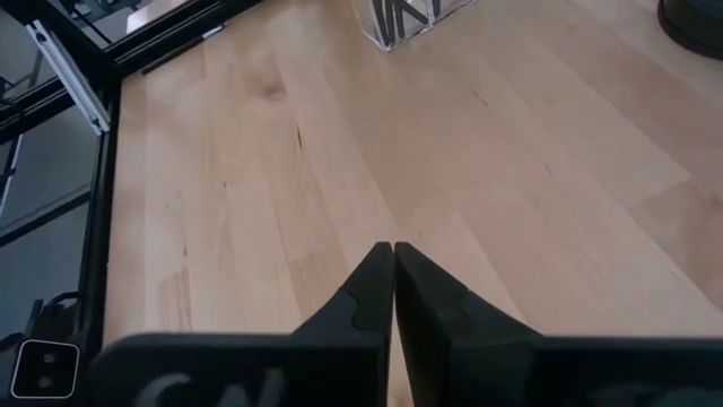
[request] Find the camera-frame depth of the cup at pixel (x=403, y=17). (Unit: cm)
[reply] 37.3 cm
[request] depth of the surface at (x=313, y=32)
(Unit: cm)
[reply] 44.7 cm
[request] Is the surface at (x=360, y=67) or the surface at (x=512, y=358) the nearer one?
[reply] the surface at (x=512, y=358)
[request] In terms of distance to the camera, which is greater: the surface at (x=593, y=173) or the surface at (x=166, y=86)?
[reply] the surface at (x=166, y=86)
